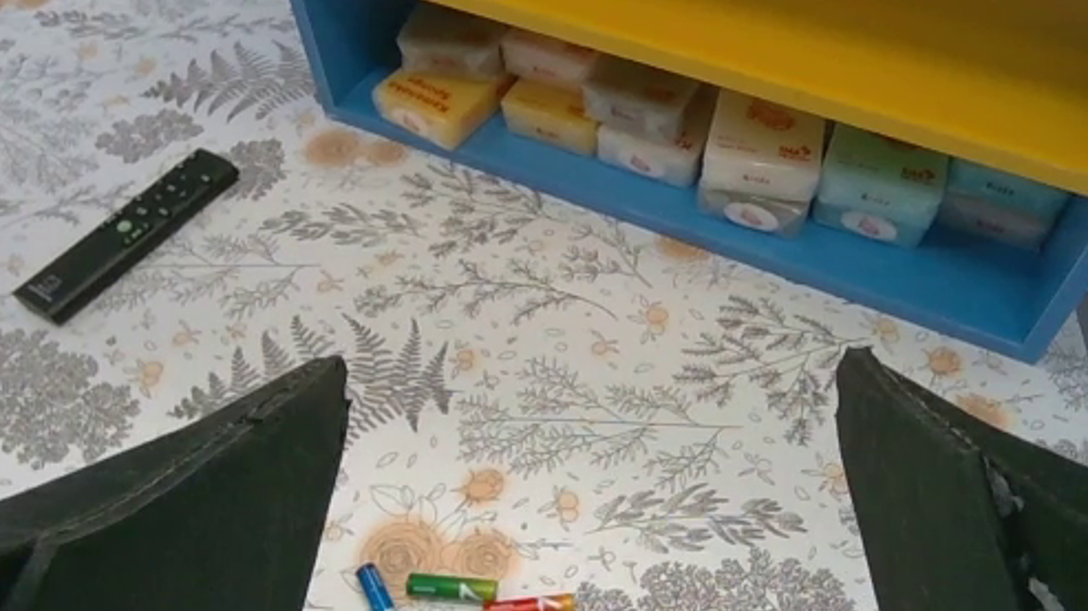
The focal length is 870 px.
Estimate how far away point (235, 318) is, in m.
0.525
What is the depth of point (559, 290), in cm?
54.0
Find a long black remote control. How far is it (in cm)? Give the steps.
Position in the image: (65, 287)
Edge pixels: (35, 310), (223, 160)
Apparent span = √((223 - 35)² + (310 - 160)²) = 241 px
True span ≈ 14.9 cm
Depth = focal length · true span / apparent span = 870 · 14.9 / 241 = 53.8 cm
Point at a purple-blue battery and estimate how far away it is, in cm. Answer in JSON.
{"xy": [369, 576], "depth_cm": 41.5}
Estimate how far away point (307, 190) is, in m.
0.595
